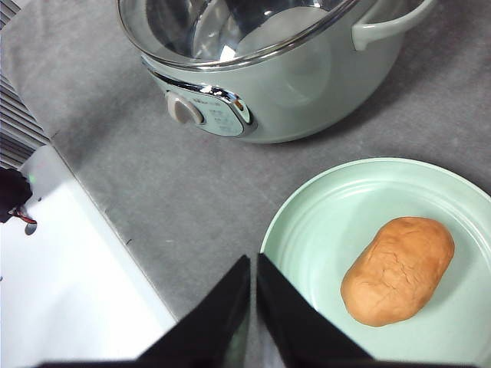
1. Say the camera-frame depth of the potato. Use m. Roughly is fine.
0.23 meters
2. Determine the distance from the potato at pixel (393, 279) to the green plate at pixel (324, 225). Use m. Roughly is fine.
0.09 meters
